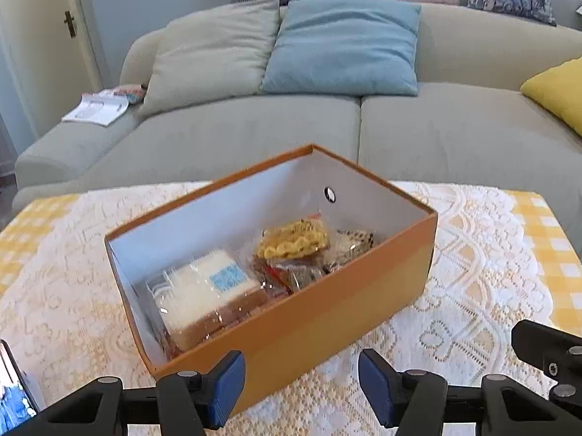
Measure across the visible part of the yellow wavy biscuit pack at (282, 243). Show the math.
Real size ~ 8.8 cm
Edge pixels: (255, 251), (329, 232)
Size in pixels = sqrt((329 - 255)**2 + (251 - 232)**2) = 76 px
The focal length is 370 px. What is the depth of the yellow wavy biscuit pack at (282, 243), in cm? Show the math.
Depth = focal length * real size / size in pixels = 370 * 8.8 / 76 = 42.8 cm
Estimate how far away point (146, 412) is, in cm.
8.9
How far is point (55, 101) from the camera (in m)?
2.084
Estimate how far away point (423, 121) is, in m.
0.745
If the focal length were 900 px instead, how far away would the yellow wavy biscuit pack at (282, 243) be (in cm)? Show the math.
Depth = focal length * real size / size in pixels = 900 * 8.8 / 76 = 104.2 cm
